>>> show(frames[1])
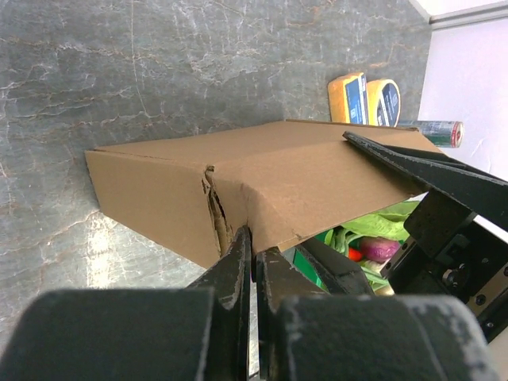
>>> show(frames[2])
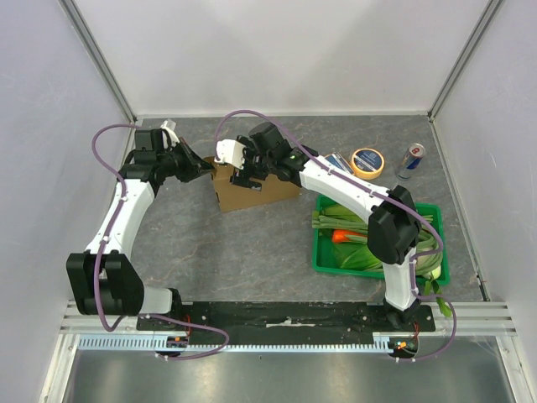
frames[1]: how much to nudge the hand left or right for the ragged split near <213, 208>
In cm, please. Left: 2.0 centimeters.
